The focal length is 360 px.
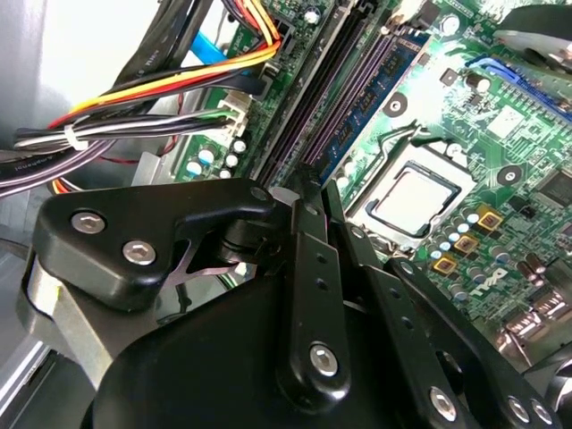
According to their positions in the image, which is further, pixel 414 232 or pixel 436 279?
pixel 436 279

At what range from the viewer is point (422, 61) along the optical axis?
15.8cm

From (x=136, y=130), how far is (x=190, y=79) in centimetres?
2.8

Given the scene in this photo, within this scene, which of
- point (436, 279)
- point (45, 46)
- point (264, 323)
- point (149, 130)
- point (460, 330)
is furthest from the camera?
point (436, 279)

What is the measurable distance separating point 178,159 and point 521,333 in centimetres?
25.1

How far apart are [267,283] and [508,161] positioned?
158mm

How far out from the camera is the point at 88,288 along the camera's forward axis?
0.07 metres

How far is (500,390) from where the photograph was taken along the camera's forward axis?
83 millimetres

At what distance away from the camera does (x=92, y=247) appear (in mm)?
69

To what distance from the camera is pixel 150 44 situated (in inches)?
4.30

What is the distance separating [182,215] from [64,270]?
0.03m

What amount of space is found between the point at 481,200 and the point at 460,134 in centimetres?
4.3

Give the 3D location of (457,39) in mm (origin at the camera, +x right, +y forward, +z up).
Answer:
(75, 153, 75)

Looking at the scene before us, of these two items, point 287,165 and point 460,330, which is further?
point 287,165

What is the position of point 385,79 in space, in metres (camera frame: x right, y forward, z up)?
(0.043, 0.150, 0.056)

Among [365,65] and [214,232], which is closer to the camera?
[214,232]

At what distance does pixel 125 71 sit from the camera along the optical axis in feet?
0.39

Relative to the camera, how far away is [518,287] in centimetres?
22.7

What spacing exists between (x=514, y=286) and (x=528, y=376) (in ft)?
0.19

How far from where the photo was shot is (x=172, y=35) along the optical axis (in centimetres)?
11.2

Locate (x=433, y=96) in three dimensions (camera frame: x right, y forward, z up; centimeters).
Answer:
(7.0, 16.6, 5.4)

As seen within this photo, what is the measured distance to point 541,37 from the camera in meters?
0.10

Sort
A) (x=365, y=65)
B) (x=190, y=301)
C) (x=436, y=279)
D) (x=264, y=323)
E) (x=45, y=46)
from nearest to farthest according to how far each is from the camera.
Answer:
(x=264, y=323), (x=365, y=65), (x=45, y=46), (x=436, y=279), (x=190, y=301)
